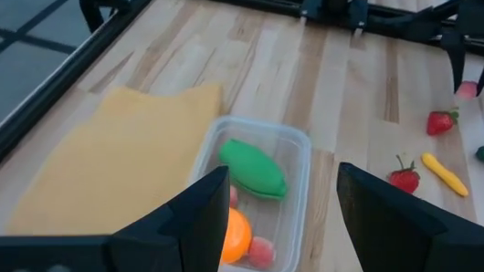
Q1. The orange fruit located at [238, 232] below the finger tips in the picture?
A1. Yes.

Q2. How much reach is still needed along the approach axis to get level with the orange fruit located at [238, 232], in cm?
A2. Approximately 13.5 cm.

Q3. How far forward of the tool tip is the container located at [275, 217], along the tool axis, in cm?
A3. 18.8 cm from the fingertips.

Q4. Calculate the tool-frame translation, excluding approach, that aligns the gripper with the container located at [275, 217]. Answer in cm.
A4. The alignment correction needed for the container located at [275, 217] in the tool frame is 1.3 cm right and 16.0 cm down.

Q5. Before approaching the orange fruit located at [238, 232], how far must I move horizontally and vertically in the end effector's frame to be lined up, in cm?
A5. It's 2.6 cm left and 13.7 cm down in the gripper's frame.

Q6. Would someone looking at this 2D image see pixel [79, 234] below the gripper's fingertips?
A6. Yes.

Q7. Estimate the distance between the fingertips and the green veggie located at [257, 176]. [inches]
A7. Something like 8.8 in.

